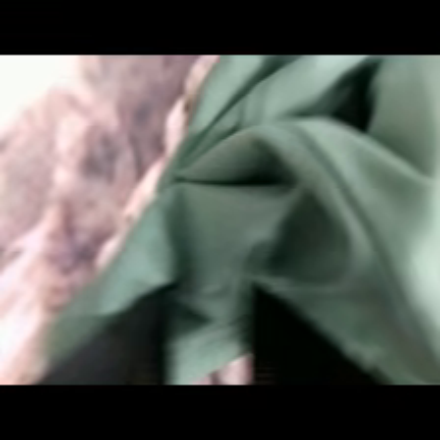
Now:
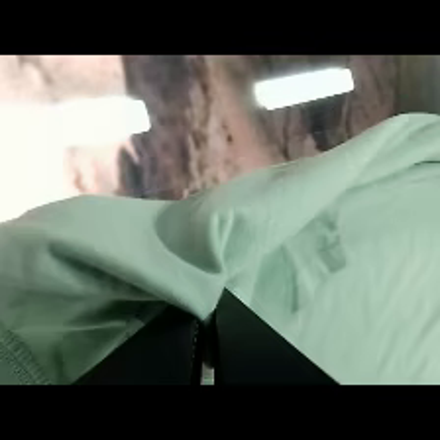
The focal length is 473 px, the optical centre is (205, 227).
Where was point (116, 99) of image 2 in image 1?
out of view
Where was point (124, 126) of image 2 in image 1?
out of view
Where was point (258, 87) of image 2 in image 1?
out of view
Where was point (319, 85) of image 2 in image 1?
out of view
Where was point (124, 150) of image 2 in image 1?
out of view
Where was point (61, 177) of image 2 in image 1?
out of view
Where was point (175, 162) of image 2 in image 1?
out of view
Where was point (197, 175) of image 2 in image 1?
out of view
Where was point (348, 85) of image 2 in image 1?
out of view
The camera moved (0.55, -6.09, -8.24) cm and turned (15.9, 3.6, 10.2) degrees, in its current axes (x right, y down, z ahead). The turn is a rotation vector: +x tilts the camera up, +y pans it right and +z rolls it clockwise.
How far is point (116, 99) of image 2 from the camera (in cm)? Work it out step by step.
Match in image 1: out of view, so can't triangulate
Depth ≈ 27.0 cm
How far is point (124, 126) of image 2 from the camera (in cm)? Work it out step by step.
Match in image 1: out of view, so can't triangulate
Depth ≈ 27.2 cm
